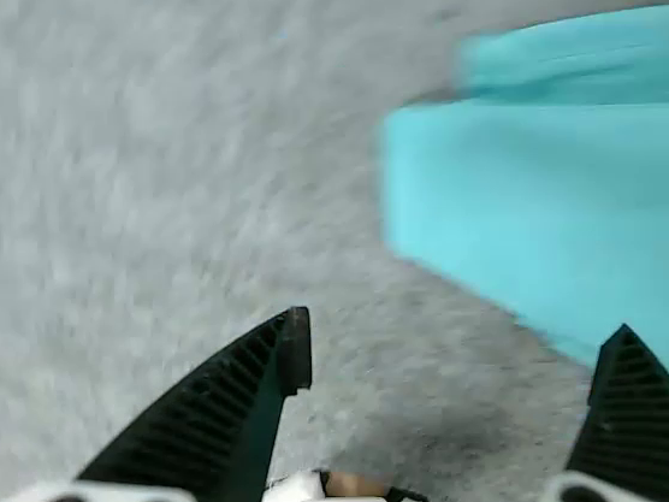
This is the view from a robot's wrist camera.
The teal cloth located at 561,206 is how far from the point at 626,113? [centimeters] Answer in JSON.
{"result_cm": 3.9}
Camera-to-teal cloth located at 561,206 range? [centimeters] Answer in JSON.
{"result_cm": 20.6}
What's the camera depth reading for the point at 578,341? [centimeters] Answer in JSON.
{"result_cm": 23.3}
Which is the far one, the point at 221,378 or the point at 626,113? Answer in JSON.
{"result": "point at 626,113"}
